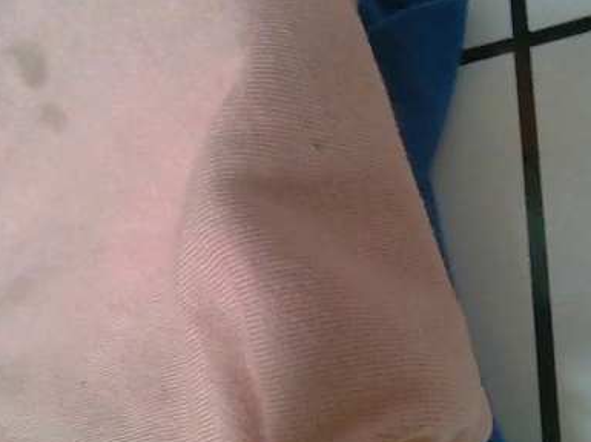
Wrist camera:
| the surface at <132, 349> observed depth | 13.4 cm |
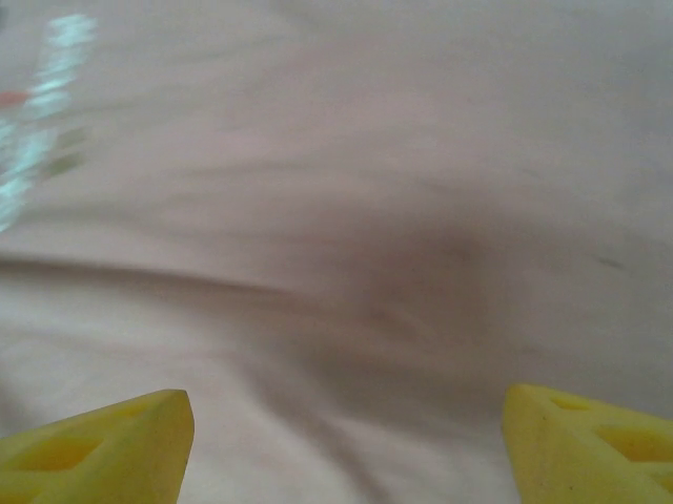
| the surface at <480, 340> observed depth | 16.1 cm |
